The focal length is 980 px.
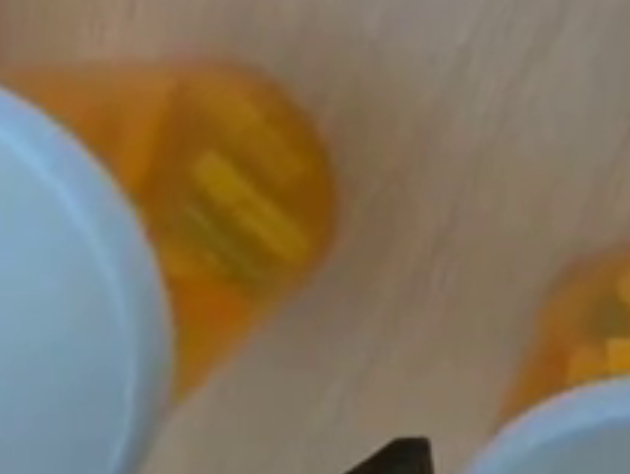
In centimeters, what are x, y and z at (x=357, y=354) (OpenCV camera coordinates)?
(0.7, 1.8, 15.5)

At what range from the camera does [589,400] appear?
0.08 metres

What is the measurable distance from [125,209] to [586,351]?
6.8 cm

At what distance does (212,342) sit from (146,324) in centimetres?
3.3

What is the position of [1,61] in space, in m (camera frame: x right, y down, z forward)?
(-0.044, -0.025, 0.160)

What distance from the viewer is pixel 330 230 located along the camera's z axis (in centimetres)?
14.8

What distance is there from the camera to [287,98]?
0.15 m

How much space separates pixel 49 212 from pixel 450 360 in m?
0.08

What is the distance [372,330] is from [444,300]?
0.50 inches

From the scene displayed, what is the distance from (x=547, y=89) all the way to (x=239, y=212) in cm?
4.6

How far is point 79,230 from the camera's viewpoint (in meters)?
0.09

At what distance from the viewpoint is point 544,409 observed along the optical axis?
0.08m

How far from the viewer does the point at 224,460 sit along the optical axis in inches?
6.55

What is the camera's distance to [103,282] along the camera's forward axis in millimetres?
86

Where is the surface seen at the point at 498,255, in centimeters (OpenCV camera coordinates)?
(2.7, 0.3, 14.3)

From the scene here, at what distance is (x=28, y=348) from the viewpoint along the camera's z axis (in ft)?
0.29

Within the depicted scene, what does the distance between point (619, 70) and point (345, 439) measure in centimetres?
7.3

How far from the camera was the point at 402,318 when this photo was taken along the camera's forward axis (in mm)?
151
